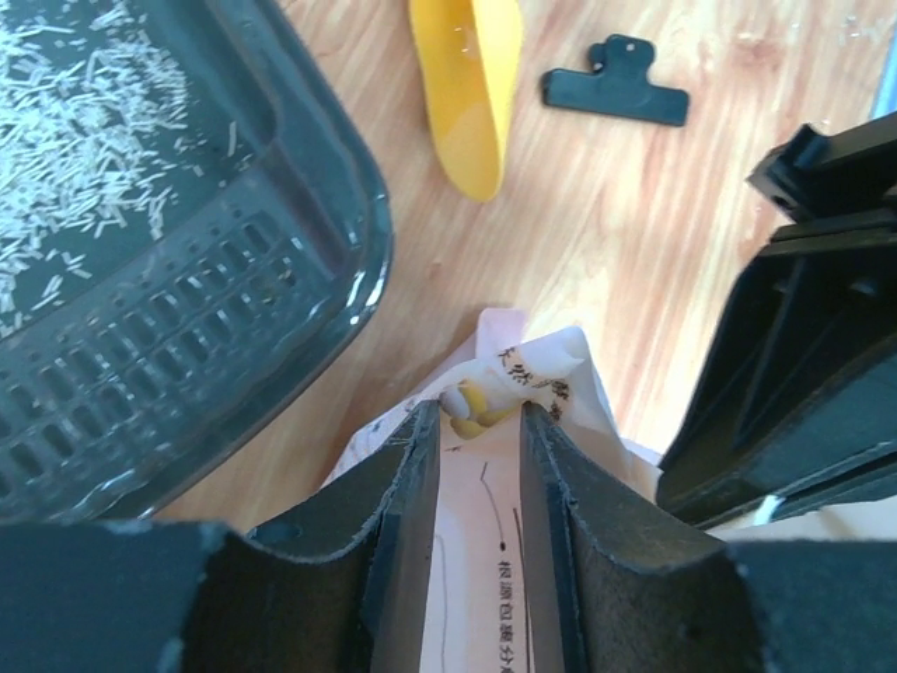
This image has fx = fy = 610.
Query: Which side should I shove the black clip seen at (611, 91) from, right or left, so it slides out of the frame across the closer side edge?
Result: Left
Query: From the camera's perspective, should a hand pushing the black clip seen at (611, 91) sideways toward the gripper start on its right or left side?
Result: Right
